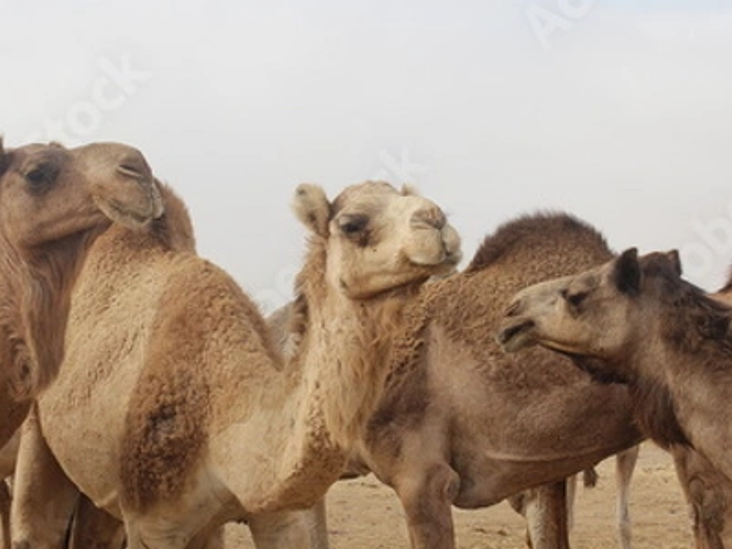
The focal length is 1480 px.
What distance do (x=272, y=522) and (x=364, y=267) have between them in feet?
4.72

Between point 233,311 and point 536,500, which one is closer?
point 233,311

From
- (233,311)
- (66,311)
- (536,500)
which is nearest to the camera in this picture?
(66,311)

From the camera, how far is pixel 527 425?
26.9 feet

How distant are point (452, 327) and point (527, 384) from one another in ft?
1.84

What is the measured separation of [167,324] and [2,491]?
7.18m

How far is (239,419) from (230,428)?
57mm

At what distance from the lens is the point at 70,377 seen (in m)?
7.11

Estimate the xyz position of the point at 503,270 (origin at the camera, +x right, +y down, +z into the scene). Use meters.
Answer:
(0.80, -0.02, 8.66)

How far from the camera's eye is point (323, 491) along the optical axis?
226 inches

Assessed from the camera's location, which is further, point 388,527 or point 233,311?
point 388,527

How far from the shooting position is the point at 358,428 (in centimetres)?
545

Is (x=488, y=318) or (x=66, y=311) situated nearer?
(x=66, y=311)

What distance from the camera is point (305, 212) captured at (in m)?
5.84

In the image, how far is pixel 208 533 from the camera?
687 cm

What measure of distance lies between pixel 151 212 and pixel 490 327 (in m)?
3.63

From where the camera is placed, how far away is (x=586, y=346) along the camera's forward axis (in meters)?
6.87

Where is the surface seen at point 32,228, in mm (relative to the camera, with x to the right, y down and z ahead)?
(-1172, -161, 5164)

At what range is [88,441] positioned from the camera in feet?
22.4

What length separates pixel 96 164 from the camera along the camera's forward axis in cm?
517

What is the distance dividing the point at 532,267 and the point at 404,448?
1340 mm

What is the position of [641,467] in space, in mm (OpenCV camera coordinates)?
(5131, 3594, 27722)

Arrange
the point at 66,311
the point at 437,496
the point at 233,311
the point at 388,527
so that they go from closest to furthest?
1. the point at 66,311
2. the point at 233,311
3. the point at 437,496
4. the point at 388,527
